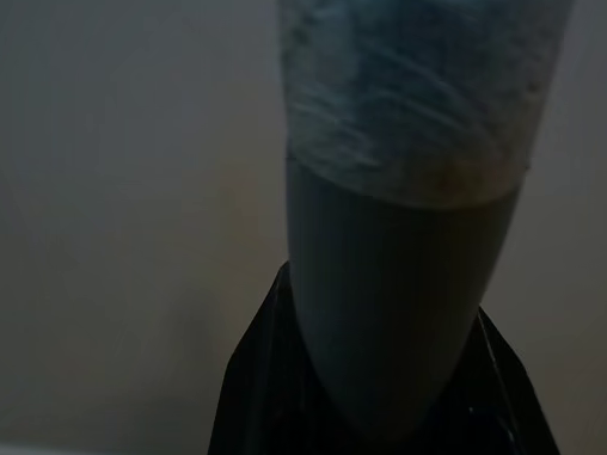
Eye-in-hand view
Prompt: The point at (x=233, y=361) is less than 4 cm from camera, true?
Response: no

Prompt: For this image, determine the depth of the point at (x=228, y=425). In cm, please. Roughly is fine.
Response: 6

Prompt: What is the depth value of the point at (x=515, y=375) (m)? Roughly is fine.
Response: 0.07

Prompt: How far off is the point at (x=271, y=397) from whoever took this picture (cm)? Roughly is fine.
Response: 6

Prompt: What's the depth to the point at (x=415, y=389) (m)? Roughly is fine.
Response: 0.06

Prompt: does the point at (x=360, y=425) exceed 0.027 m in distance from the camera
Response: yes

